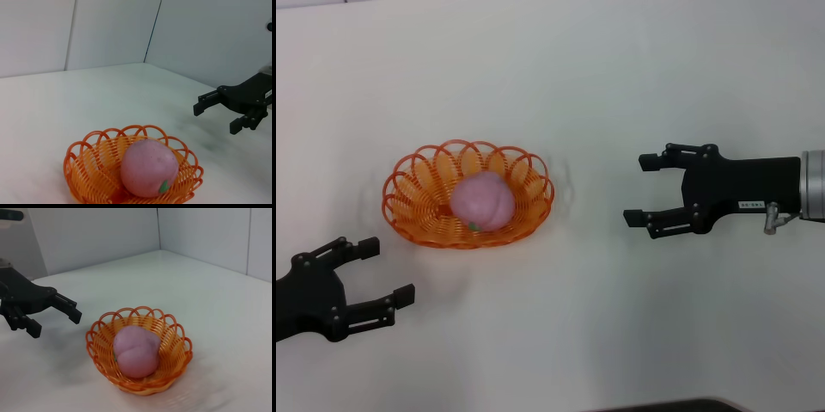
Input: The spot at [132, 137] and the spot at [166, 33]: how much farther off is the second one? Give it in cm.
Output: 52.6 cm
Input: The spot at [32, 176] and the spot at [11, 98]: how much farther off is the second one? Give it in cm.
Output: 14.2 cm
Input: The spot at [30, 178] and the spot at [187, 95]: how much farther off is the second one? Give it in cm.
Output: 41.5 cm
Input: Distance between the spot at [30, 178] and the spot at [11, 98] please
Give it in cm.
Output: 19.1 cm
